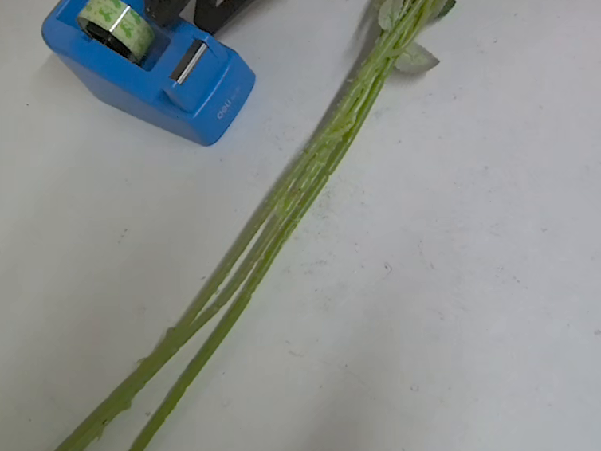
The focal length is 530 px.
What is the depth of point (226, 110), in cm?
30.9
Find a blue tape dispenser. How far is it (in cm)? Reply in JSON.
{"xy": [170, 75], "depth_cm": 28.0}
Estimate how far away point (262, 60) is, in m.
0.329
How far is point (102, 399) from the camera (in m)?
0.269
